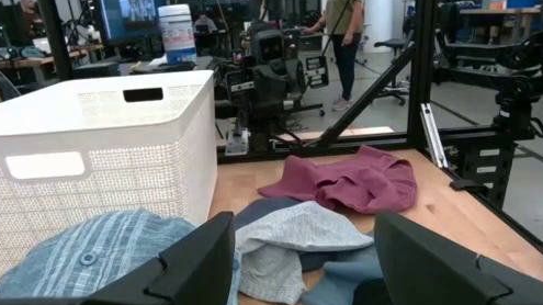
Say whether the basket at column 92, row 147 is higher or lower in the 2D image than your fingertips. Higher.
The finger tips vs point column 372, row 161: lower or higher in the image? Lower.
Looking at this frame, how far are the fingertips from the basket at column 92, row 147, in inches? 12.8 inches.
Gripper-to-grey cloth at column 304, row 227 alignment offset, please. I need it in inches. Right 1.3 inches, down 7.2 inches.
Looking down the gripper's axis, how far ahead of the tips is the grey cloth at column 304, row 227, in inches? 12.1 inches.
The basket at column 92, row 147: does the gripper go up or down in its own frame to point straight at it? Down.
